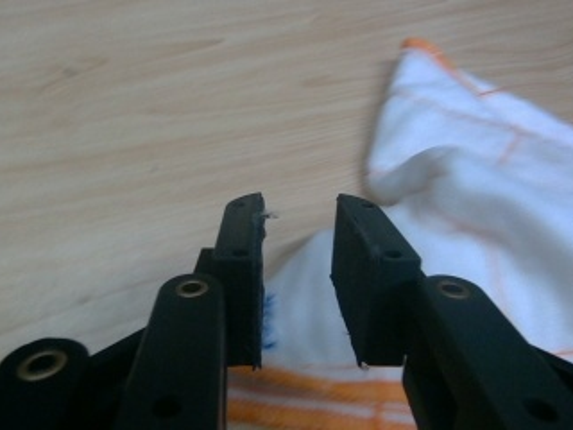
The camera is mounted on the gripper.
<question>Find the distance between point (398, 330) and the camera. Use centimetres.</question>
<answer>8.0 cm</answer>
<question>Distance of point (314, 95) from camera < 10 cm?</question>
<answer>no</answer>
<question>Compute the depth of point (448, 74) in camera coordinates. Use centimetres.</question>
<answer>21.7 cm</answer>
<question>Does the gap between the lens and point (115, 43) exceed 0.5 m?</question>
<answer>no</answer>
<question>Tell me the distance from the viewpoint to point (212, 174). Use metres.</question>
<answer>0.189 m</answer>
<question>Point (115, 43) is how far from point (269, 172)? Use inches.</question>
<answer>5.4 in</answer>
